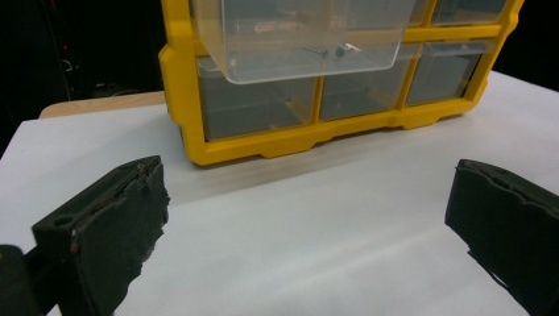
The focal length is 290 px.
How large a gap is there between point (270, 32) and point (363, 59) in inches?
2.53

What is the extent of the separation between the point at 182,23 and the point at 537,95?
22.85 inches

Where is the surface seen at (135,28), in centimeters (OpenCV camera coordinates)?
(-76.6, -69.1, 150.6)

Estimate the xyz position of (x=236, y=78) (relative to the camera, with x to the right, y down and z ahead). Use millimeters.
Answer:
(-23, -43, 154)

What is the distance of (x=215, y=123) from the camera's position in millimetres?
261

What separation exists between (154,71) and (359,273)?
1.716 metres

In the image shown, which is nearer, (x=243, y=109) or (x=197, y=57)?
(x=197, y=57)

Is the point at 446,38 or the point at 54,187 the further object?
the point at 446,38

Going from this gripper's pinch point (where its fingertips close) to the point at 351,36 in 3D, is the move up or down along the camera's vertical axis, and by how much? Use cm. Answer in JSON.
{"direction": "up", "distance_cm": 8.2}

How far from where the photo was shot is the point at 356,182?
0.905 feet

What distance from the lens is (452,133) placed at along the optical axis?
0.364 meters

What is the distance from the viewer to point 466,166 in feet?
0.237

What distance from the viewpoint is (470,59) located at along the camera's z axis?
0.361 metres

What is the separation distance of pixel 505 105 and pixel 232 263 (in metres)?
0.482

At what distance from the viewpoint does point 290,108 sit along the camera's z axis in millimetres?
290

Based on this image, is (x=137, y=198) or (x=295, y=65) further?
(x=295, y=65)

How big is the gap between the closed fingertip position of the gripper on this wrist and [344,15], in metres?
0.110

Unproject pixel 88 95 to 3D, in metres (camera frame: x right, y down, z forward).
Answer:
(-1.007, -0.333, 1.500)

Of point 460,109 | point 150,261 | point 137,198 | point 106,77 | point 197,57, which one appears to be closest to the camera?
point 137,198

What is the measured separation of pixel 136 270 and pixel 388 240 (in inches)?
7.61

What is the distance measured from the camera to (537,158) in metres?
0.327

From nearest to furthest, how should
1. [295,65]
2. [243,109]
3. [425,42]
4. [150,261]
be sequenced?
1. [295,65]
2. [150,261]
3. [243,109]
4. [425,42]

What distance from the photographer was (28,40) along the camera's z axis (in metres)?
1.035

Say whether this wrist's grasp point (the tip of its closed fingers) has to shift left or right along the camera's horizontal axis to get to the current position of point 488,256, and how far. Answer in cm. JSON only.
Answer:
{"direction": "right", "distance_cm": 3.9}

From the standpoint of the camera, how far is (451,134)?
0.361 meters

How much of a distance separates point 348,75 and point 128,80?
172.5 cm

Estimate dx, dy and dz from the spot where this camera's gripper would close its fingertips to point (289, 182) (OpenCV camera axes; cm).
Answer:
(0.0, 1.5, 15.7)
